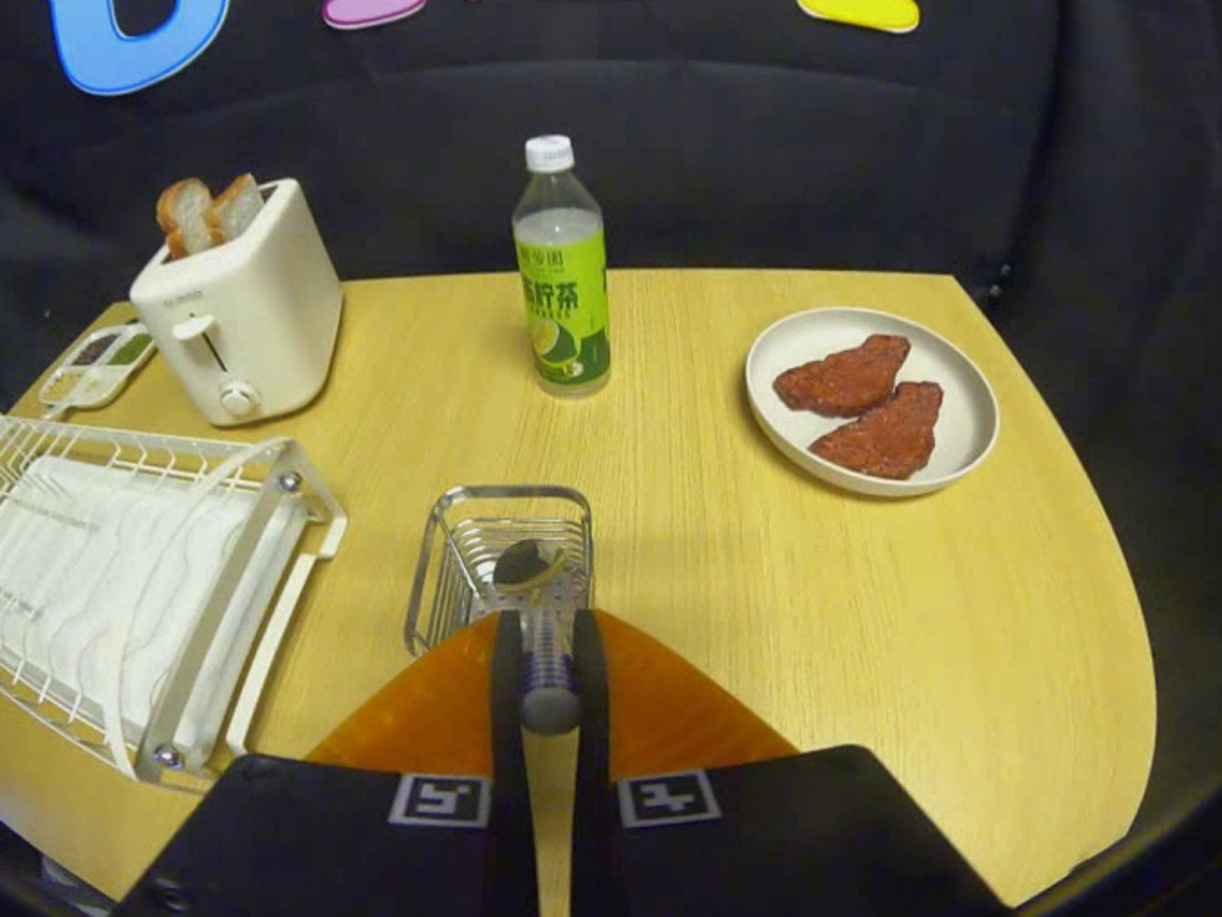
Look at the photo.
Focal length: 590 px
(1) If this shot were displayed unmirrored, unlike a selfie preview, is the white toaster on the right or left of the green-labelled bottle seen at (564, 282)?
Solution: Left
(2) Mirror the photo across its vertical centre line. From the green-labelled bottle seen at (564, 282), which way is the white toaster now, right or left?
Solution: Right
